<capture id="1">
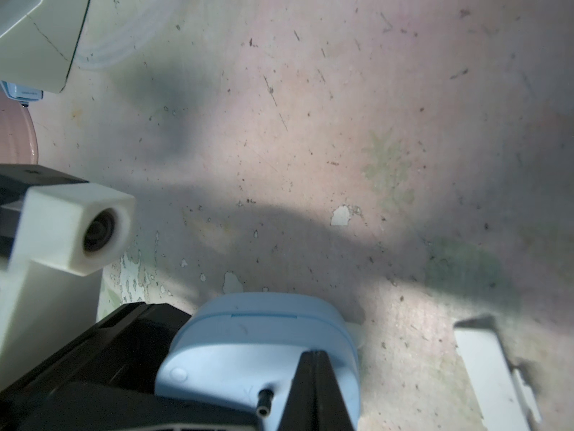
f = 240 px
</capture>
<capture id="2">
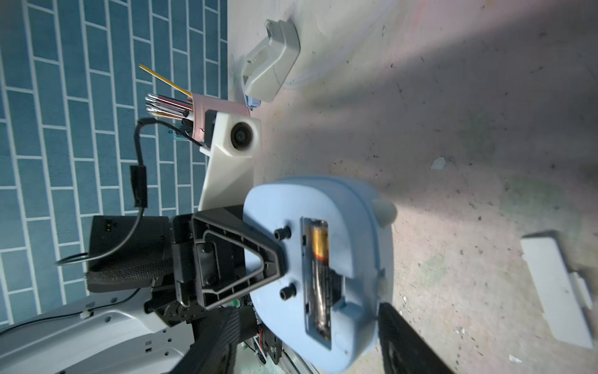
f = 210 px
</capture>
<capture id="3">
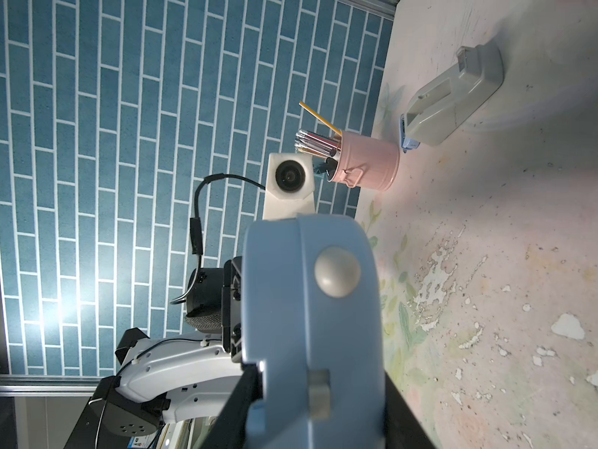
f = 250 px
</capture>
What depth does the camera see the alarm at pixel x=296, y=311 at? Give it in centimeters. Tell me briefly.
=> 6.8 centimetres.
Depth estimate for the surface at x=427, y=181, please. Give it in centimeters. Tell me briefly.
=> Roughly 37.4 centimetres.
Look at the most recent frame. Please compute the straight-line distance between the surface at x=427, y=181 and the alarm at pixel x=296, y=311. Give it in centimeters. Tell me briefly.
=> Roughly 37.1 centimetres.
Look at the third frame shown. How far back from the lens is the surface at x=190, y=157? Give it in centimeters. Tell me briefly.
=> It's roughly 61.4 centimetres from the lens.
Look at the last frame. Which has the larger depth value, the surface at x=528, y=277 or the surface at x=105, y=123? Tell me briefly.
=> The surface at x=105, y=123, by depth.
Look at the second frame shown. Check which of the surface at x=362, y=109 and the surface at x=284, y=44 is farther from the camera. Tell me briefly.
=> I'd go with the surface at x=284, y=44.
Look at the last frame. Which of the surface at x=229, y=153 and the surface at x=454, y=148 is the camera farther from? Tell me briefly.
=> The surface at x=229, y=153 is the more distant one.
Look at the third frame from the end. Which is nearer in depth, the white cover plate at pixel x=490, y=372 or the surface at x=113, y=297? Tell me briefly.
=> The white cover plate at pixel x=490, y=372 is nearer the lens.
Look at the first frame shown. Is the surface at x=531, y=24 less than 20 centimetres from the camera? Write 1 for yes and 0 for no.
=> 1
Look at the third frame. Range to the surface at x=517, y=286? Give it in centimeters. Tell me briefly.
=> Roughly 22.5 centimetres from the viewpoint.
